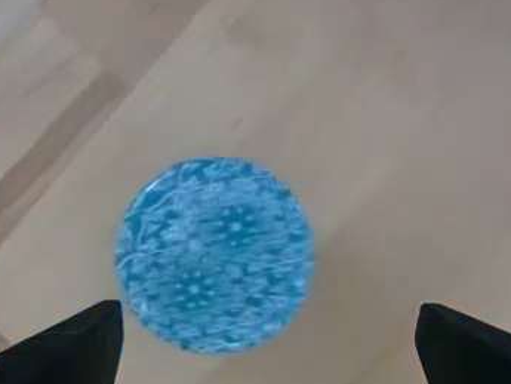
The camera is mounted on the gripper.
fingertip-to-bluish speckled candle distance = 42 mm
